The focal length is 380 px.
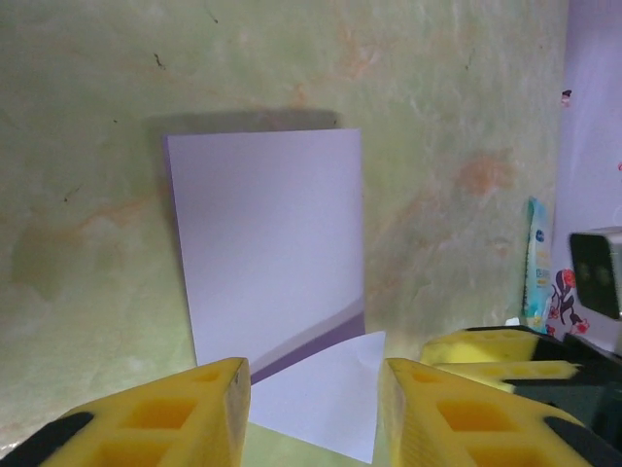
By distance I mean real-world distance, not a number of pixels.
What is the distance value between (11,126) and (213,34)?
7.5 centimetres

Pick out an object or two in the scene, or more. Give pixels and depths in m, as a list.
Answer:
- paper (273, 243): 0.168 m

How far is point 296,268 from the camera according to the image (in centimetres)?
17.9

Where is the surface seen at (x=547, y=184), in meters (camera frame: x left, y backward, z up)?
(-0.339, -0.542, 0.070)

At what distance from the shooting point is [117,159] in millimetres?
118

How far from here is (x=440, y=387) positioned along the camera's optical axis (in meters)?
0.073

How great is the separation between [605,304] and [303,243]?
15.6 cm

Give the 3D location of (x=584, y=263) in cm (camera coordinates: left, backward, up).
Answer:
(-14.7, -20.3, -1.6)

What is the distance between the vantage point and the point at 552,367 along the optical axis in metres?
0.172

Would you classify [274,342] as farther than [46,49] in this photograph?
Yes

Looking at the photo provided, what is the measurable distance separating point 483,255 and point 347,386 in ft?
0.725

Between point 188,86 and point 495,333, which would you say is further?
point 495,333

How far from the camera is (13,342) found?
102 millimetres

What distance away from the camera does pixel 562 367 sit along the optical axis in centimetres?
17.1

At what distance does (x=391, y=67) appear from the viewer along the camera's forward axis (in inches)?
8.98

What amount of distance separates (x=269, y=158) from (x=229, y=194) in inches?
1.01

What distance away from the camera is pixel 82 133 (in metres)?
0.111

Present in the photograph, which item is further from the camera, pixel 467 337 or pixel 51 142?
pixel 467 337
